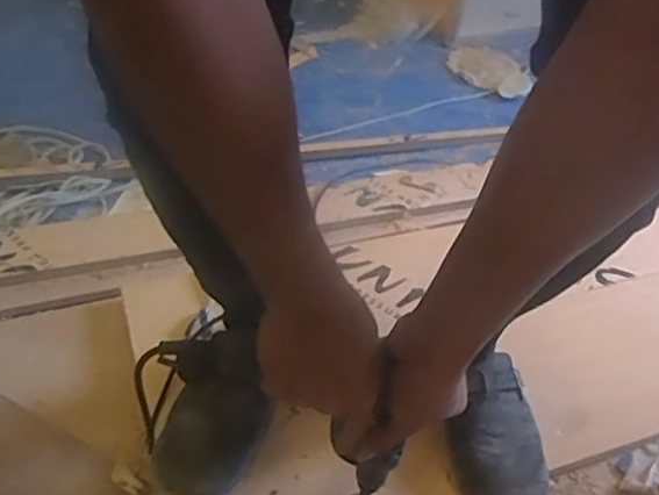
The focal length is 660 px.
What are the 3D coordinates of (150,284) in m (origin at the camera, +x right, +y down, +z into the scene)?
(-0.251, 0.053, 0.948)

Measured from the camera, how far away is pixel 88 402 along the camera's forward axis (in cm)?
80.0

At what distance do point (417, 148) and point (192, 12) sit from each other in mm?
1103

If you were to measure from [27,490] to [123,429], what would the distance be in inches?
4.57

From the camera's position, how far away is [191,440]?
703 millimetres

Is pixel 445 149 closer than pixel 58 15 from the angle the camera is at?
Yes

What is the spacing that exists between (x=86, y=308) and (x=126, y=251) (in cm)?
12.8

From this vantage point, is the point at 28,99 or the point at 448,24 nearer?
the point at 28,99

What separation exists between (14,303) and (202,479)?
1.432ft

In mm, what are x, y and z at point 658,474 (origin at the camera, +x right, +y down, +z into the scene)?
(405, 280, 784)

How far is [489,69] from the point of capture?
1653 millimetres

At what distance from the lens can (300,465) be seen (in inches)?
29.09

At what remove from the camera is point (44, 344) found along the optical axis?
34.46 inches

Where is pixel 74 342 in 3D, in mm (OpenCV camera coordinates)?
(-331, 124, 878)

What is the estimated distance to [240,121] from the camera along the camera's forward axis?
13.43 inches

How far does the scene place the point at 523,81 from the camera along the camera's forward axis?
5.400 ft

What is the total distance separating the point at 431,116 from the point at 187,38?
1228 mm

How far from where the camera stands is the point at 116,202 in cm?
116.9

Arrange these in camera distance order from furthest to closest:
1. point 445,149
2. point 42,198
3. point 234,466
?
1. point 445,149
2. point 42,198
3. point 234,466

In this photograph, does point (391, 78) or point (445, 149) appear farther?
point (391, 78)

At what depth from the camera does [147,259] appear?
102.3 centimetres

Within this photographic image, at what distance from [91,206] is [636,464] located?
915 millimetres

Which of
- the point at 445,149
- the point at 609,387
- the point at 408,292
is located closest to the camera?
the point at 609,387
